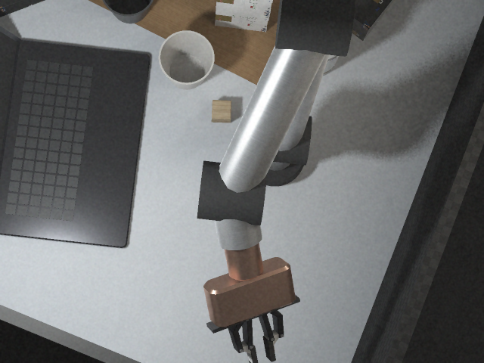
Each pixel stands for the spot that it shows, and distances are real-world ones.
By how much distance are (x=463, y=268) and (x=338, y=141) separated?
0.84 meters

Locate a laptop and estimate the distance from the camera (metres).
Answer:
(69, 140), 1.927 metres

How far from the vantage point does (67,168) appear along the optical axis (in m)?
1.92

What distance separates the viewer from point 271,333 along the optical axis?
1.61 m

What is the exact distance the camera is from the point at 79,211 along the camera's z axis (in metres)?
1.91

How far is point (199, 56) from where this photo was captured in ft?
6.42

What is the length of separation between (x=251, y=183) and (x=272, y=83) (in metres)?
0.15

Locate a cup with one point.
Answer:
(186,59)

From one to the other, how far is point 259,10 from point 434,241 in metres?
0.52

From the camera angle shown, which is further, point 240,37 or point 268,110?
point 240,37

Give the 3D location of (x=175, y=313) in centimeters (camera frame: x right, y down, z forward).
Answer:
(-10.9, 21.6, 189.9)

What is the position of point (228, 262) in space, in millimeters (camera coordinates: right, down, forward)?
(-19, 108, 1559)

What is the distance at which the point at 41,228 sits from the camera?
1901 mm

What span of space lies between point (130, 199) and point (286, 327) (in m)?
0.33

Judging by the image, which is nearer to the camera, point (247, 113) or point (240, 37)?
point (247, 113)

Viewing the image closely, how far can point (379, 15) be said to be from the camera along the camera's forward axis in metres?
1.93

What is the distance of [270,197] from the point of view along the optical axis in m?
1.94

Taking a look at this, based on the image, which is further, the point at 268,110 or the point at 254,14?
the point at 254,14

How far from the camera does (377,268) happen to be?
192.6 centimetres
